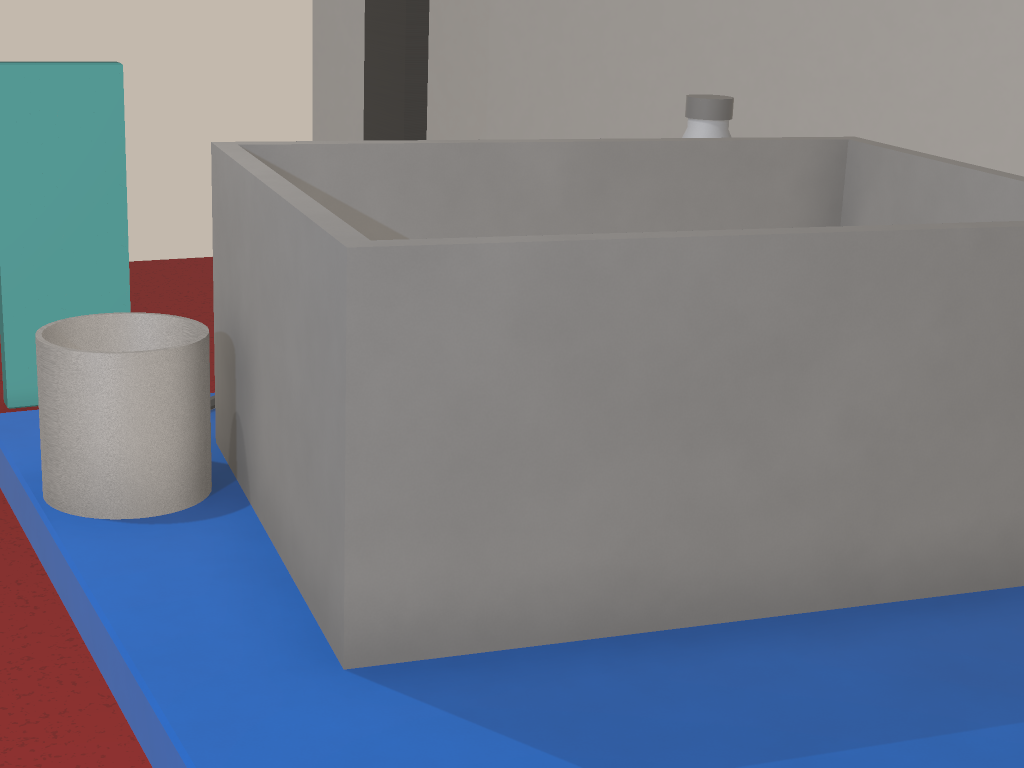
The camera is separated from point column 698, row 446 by 66 cm.
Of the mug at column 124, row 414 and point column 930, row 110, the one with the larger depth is point column 930, row 110.
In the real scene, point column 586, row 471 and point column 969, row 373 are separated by 18 cm, point to point.
